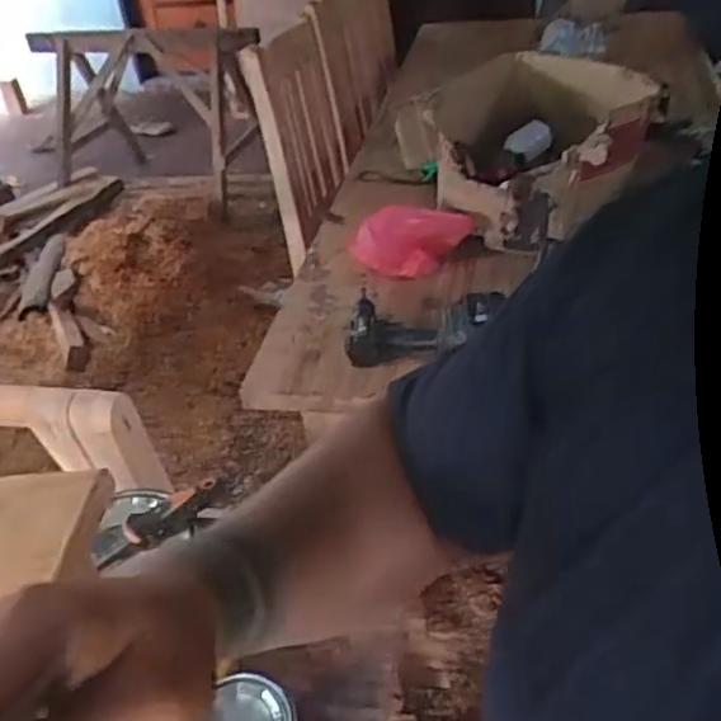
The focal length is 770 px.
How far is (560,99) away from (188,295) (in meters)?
1.548

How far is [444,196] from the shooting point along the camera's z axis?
1.536 meters

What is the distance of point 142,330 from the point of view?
2.587 metres

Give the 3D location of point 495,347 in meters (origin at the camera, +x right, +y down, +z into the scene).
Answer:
(0.221, -0.022, 1.253)

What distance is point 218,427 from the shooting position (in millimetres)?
2330

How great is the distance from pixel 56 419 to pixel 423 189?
4.399ft

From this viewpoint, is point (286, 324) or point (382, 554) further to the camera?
point (286, 324)

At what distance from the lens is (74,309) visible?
2.633 m

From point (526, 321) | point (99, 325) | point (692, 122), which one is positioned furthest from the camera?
point (99, 325)

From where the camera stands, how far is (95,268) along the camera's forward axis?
9.160ft

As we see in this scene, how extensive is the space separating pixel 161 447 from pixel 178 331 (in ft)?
1.768

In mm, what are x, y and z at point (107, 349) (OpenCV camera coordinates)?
(-818, -35, 2482)

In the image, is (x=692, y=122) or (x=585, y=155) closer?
(x=585, y=155)

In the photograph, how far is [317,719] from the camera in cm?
78.9

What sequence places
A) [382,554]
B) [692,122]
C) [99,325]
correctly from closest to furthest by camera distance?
[382,554]
[692,122]
[99,325]

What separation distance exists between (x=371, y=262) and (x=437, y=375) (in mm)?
324

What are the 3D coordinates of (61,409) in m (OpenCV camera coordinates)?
(-0.314, 0.051, 0.808)

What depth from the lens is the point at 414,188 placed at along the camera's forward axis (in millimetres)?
1979

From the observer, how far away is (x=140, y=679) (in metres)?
0.246

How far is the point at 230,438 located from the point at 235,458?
106 millimetres

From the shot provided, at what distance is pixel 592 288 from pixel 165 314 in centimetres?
178.0

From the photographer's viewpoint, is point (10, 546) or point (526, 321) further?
point (526, 321)

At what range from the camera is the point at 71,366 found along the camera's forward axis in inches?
94.49
